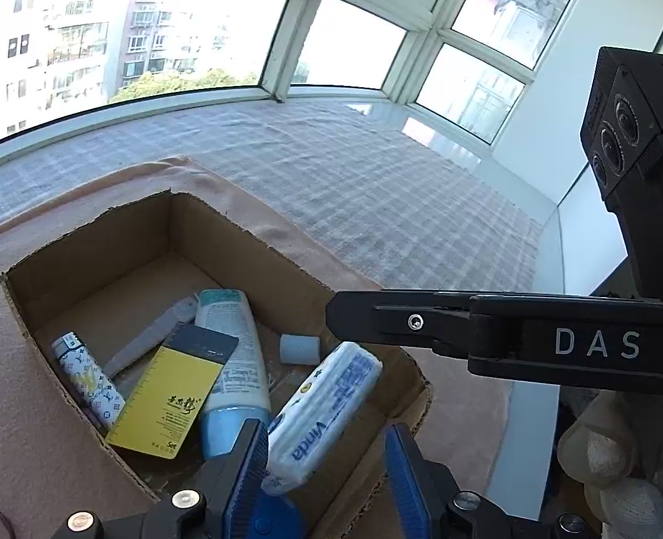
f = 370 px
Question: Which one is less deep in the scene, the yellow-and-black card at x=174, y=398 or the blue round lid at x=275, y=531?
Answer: blue round lid

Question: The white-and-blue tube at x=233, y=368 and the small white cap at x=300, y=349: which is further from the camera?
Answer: small white cap

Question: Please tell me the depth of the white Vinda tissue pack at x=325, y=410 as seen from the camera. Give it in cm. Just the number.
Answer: 13.9

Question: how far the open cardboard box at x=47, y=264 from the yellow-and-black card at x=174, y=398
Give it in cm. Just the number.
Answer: 13.8

